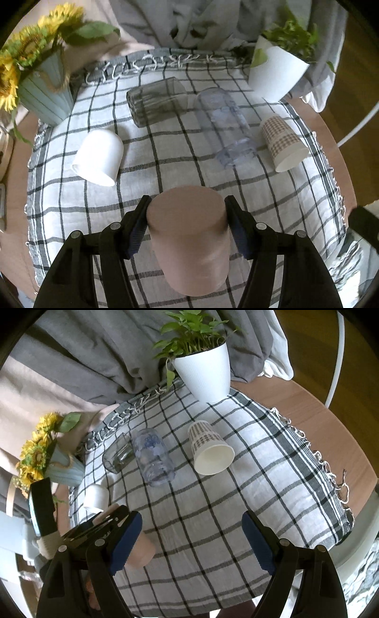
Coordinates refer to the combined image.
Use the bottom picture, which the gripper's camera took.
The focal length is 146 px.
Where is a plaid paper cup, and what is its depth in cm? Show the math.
Position in the image: (209, 450)
Edges: (191, 450), (227, 443)
Size in the image = sqrt((227 - 191)^2 + (450 - 443)^2) = 37 px
Physical size ≈ 6.2 cm
Depth = focal length * physical size / size in the image = 146 * 6.2 / 37 = 24.5 cm
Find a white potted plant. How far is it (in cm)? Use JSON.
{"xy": [205, 372], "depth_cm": 26.8}
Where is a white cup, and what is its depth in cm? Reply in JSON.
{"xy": [96, 497], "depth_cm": 29.5}
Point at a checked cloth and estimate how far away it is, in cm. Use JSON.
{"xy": [213, 499], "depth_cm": 25.7}
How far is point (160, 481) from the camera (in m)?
0.29
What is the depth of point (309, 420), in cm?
25.0
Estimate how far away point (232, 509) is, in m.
0.24
